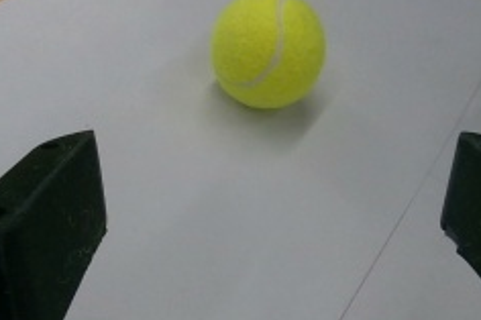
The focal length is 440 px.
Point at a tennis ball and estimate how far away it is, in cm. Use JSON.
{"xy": [270, 35], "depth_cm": 23.0}
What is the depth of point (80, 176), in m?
0.092
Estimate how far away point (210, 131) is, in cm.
25.9
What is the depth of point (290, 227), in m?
0.229
